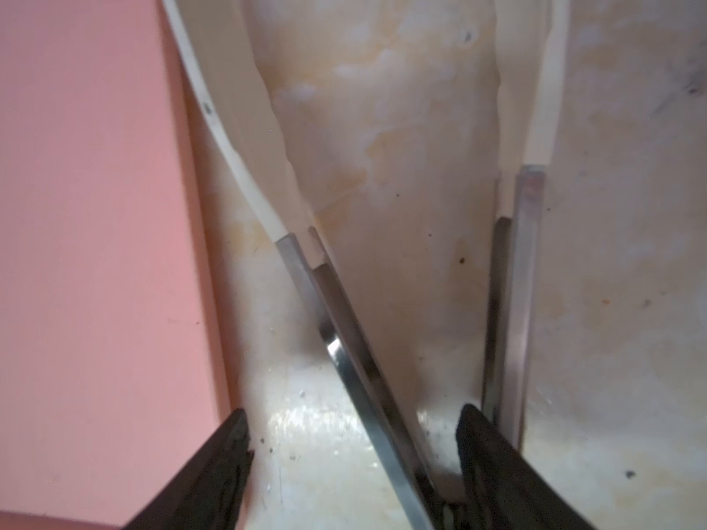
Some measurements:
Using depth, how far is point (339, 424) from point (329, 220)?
Roughly 3.0 inches.
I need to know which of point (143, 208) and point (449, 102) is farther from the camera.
It's point (143, 208).
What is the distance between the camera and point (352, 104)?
Close to 4.0 inches.
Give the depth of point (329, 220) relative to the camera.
I'd estimate 4.3 inches.
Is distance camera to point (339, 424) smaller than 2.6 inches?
Nope.
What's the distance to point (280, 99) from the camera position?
Close to 4.2 inches.
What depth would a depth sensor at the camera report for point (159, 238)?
It's 4.7 inches away.
